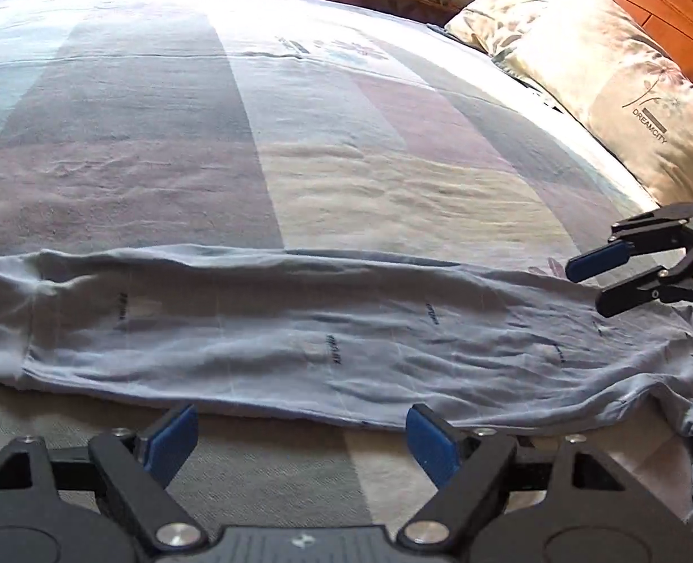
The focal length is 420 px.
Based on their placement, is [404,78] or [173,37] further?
[404,78]

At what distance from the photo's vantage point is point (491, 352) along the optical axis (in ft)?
0.926

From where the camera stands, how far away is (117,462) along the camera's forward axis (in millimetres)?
75

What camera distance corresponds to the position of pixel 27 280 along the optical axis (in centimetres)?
19.4

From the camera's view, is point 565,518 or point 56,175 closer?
point 565,518

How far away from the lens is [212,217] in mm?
279

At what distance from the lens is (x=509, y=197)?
0.455m

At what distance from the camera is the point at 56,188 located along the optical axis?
25.1cm

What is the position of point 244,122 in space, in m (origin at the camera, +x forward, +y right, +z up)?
(0.380, -0.095, 0.155)

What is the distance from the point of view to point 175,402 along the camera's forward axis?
7.21 inches

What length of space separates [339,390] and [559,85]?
110.7 centimetres

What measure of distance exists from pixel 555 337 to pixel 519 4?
4.616 feet

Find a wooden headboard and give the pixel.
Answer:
(675,3)

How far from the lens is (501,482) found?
0.081 meters

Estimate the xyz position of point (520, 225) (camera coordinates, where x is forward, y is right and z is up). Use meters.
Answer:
(0.422, 0.186, 0.061)

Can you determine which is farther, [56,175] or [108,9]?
[108,9]

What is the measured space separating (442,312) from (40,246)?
27.2cm

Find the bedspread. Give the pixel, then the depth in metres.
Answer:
[171, 154], 0.314 metres

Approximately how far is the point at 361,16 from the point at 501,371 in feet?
3.854
